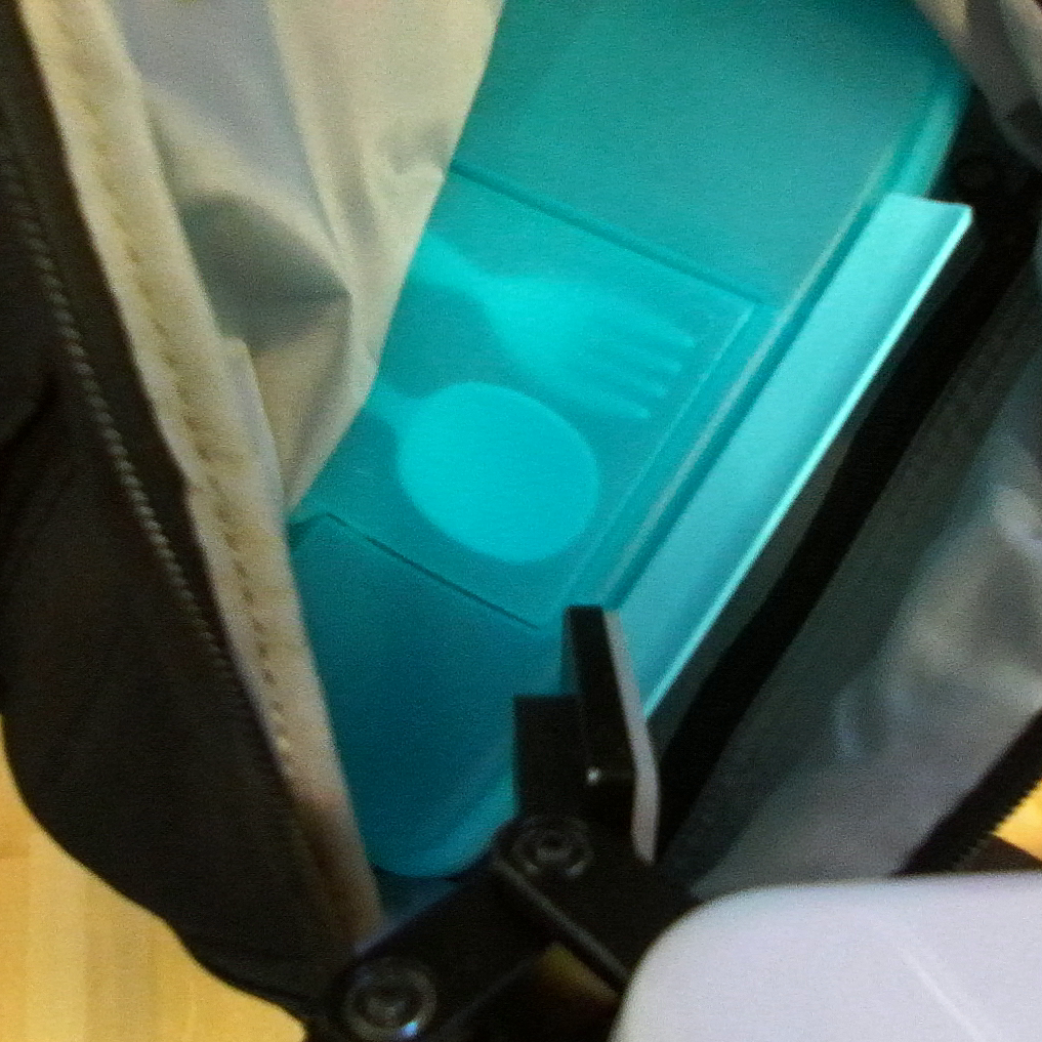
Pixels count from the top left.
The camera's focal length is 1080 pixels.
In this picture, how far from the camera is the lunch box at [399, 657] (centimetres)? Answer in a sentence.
The lunch box at [399, 657] has a depth from the camera of 23.0 cm.
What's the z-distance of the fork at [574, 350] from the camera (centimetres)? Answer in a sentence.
From where the picture was taken, the fork at [574, 350] is about 23.1 cm away.
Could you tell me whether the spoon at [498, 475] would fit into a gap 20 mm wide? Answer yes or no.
No
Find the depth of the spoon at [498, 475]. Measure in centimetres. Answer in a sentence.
The camera sees the spoon at [498, 475] at a depth of 23.1 cm.
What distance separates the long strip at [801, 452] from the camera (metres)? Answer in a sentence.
Looking through the camera, the long strip at [801, 452] is about 0.208 m away.
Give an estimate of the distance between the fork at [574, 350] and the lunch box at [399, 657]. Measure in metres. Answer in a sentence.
The Euclidean distance from the fork at [574, 350] to the lunch box at [399, 657] measures 0.075 m.
